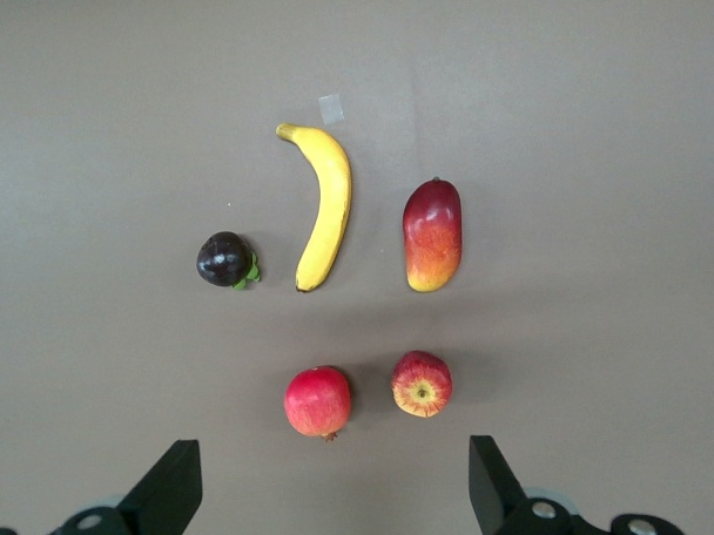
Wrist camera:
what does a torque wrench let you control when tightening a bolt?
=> how much torque is applied
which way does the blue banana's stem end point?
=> the banana is yellow, and its stem end points up and left
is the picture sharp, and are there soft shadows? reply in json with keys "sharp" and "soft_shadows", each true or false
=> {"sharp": true, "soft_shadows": true}
Compute the depth of point (283, 75) in camera coordinates.
=> Roughly 515mm
What is the distance between the camera and the banana at pixel (324, 205)?
=> Roughly 501mm
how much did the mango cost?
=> can't tell the price from a photo
I'd like the distance from the camera to point (112, 182).
=> Roughly 555mm
